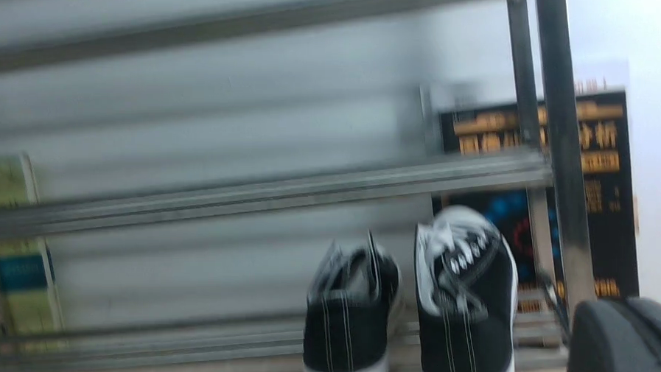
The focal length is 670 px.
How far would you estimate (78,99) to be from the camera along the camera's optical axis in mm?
832

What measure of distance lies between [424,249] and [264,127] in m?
0.304

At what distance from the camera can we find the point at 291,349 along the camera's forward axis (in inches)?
29.49

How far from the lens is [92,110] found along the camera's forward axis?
2.733 feet

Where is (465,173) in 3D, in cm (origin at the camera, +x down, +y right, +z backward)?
(-1.1, 11.4, -56.5)

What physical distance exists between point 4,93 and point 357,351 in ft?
1.948

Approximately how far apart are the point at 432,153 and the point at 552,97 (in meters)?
0.289

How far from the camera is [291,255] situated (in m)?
0.839

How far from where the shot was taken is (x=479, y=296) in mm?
551

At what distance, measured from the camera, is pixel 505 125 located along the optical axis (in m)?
0.715

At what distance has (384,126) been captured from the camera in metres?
0.790

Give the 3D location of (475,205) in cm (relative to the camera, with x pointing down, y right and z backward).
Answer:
(2.1, 16.1, -73.9)

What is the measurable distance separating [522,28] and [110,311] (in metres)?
0.619

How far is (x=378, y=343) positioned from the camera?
523mm

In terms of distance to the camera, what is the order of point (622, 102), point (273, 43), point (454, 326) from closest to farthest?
point (454, 326) → point (622, 102) → point (273, 43)

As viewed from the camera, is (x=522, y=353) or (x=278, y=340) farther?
(x=278, y=340)

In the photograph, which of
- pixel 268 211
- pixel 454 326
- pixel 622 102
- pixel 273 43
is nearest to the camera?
pixel 454 326

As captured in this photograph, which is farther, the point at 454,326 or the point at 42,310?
the point at 42,310

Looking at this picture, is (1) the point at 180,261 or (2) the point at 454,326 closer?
(2) the point at 454,326

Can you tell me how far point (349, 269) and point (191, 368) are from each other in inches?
12.89

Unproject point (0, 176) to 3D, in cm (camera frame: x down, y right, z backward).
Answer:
(-1.2, -40.8, -83.6)

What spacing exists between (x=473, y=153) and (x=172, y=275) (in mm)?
422

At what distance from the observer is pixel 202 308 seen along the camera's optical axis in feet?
2.853
